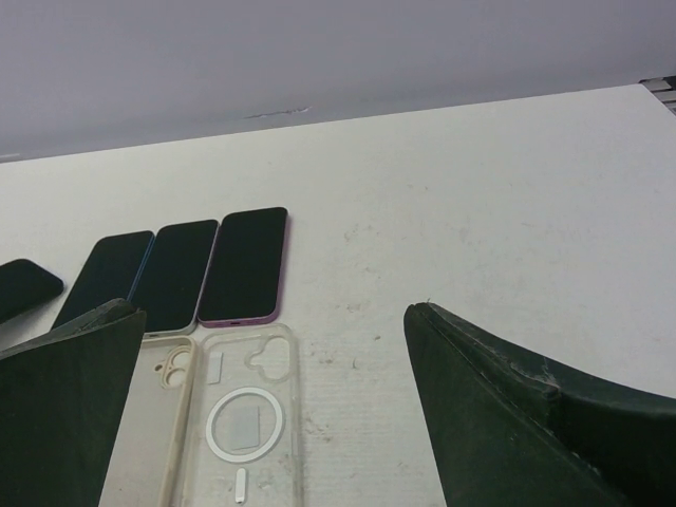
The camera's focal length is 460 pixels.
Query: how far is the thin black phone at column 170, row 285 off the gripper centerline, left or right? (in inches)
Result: 3.9 inches to the left, more or less.
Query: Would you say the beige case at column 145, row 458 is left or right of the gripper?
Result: Left for the beige case at column 145, row 458.
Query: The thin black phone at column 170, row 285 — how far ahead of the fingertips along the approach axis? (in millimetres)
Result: Approx. 169 millimetres.
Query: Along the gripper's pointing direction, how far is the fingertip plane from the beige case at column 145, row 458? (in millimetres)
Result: The beige case at column 145, row 458 is 9 millimetres ahead.
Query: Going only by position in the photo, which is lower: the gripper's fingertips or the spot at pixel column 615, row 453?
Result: In the photo, the spot at pixel column 615, row 453 appears lower than the gripper's fingertips.
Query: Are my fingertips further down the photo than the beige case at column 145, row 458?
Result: No.
